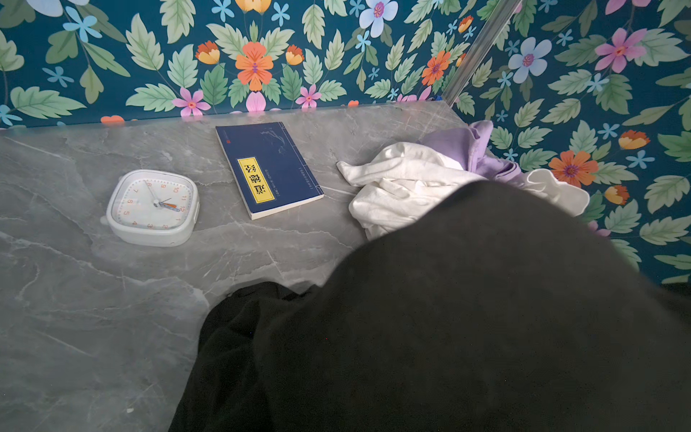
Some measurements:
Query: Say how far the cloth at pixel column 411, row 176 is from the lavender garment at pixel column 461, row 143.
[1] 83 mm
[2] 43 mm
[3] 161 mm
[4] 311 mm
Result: 1
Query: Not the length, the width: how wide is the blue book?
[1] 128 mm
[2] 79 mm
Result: 1
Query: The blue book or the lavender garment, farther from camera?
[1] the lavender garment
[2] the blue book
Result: 2
